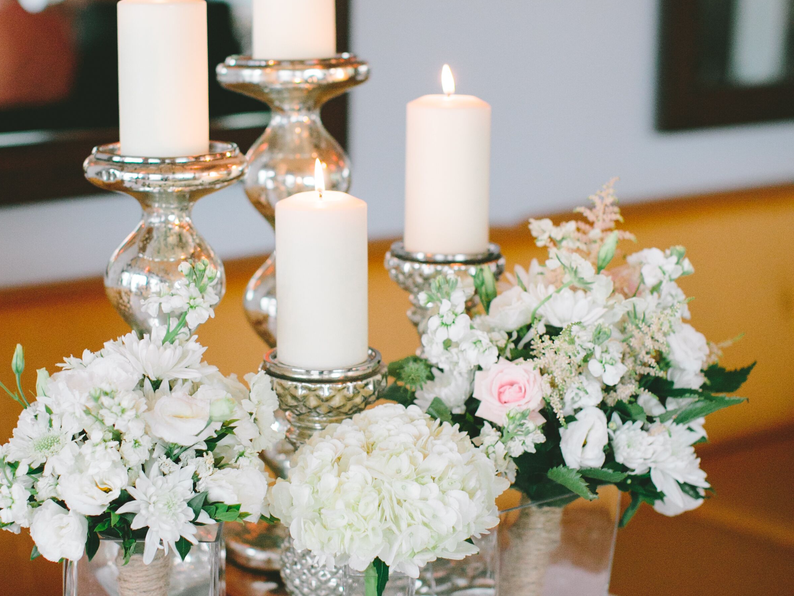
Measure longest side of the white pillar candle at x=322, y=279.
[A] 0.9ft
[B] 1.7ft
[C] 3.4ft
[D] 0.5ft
D
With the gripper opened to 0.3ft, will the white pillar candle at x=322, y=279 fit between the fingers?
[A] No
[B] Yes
B
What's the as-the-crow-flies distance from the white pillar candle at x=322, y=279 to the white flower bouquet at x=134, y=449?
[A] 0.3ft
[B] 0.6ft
B
